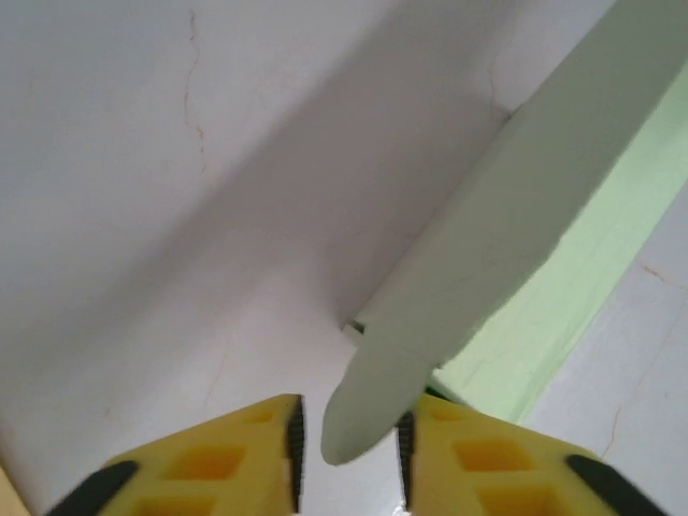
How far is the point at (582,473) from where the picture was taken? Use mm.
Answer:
59 millimetres
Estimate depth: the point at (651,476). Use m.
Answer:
0.224 metres
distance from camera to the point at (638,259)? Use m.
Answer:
0.235 metres
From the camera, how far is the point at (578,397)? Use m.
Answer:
0.224 metres
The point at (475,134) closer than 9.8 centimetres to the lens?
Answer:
No
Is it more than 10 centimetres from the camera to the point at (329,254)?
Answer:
Yes
